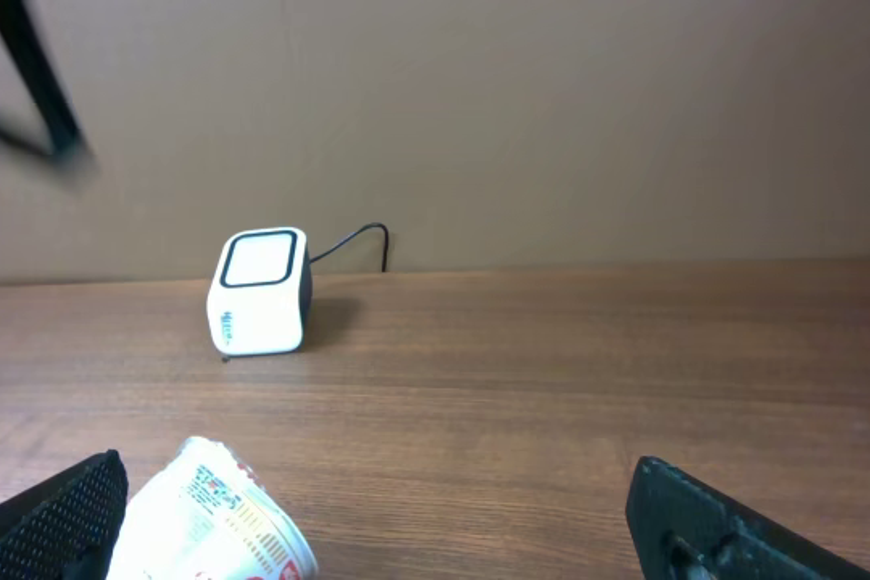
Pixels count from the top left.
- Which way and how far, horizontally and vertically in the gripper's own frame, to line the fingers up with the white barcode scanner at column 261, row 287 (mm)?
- left 111 mm, down 132 mm
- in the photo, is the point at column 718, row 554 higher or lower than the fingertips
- lower
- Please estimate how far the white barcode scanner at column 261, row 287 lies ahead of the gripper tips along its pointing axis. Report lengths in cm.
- approximately 37.5 cm
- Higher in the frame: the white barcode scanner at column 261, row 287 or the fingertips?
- the white barcode scanner at column 261, row 287
